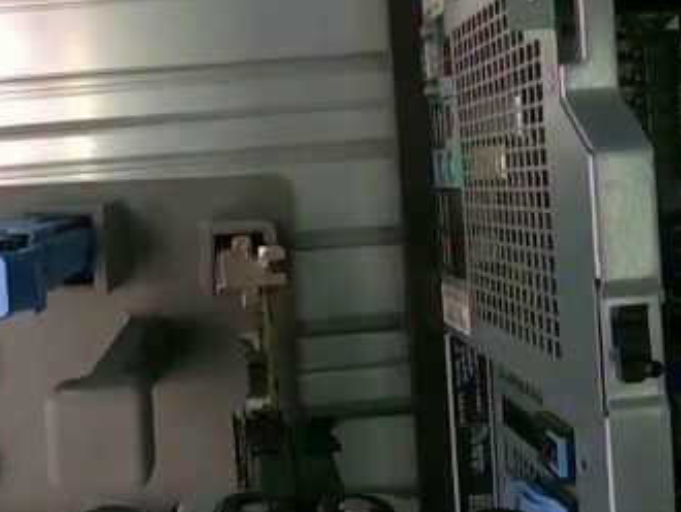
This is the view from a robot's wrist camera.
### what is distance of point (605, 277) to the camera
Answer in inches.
8.5 in

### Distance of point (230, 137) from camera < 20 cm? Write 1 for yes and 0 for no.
0

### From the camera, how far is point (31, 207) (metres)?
0.352 m

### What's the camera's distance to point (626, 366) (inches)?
8.6 in

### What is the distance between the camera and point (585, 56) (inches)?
8.9 in

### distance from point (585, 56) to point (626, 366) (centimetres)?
8.2 cm

